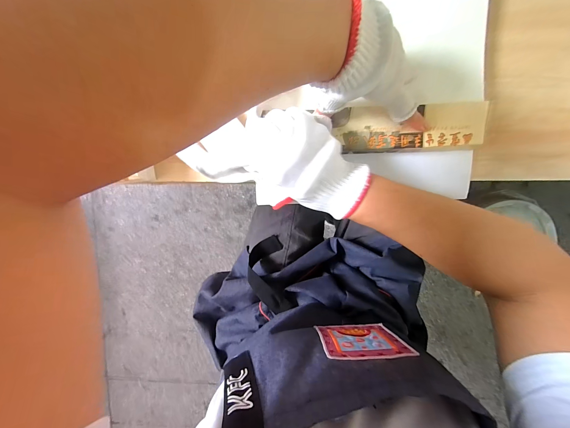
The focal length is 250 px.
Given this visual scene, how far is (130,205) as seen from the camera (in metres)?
1.19

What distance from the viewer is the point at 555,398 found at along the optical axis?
6.64 inches

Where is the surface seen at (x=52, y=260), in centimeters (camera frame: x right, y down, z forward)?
(-9.2, 1.8, 9.7)

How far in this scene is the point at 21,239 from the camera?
0.09 meters

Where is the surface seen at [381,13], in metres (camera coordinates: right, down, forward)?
(0.074, -0.155, 0.189)

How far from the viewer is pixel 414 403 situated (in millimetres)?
187

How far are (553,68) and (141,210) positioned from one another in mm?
1366

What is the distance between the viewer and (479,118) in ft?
0.89

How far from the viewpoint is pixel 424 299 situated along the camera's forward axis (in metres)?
1.15

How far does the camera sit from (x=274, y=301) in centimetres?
40.5

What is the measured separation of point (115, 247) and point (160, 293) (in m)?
0.32

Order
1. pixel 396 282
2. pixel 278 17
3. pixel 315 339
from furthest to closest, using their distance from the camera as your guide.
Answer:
1. pixel 396 282
2. pixel 315 339
3. pixel 278 17

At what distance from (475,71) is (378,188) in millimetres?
172

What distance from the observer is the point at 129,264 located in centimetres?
122.1

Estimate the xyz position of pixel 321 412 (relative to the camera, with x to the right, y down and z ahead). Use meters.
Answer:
(0.024, 0.130, 0.161)

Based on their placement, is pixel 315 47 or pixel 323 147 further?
pixel 323 147

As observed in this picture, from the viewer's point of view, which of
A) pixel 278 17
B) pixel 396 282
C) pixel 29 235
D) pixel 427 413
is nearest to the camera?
pixel 29 235

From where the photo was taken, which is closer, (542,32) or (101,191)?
(542,32)

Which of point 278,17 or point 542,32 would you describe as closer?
point 278,17

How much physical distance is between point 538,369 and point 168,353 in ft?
4.91

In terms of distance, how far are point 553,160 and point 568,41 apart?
13.5cm

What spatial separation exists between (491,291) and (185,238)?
117.2 centimetres

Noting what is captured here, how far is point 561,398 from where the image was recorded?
166 mm
